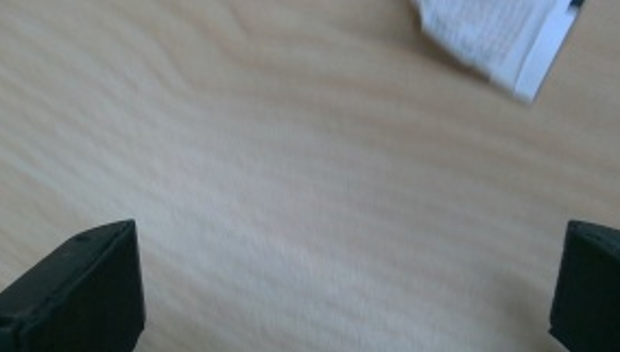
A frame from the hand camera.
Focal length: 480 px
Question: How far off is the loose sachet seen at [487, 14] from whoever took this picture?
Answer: 14.1 cm

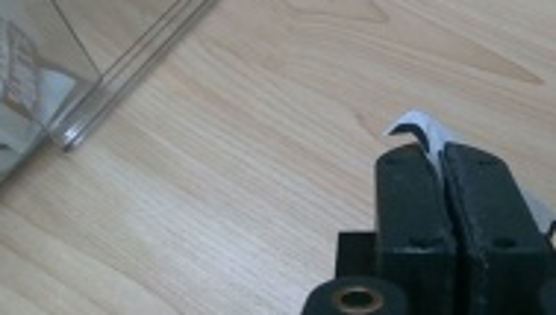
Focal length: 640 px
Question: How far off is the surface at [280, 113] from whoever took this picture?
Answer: 25.8 cm

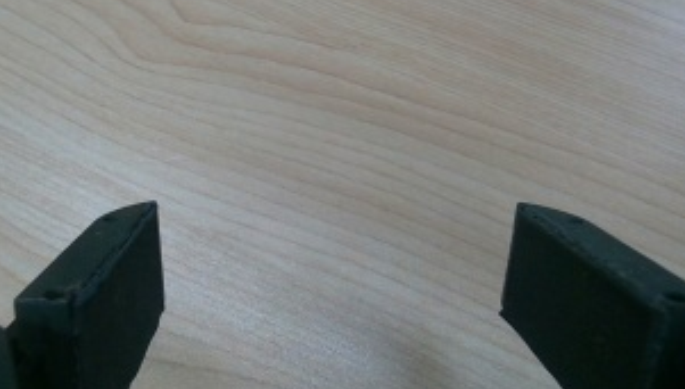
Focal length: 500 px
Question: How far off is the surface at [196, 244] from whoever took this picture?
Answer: 14.3 cm

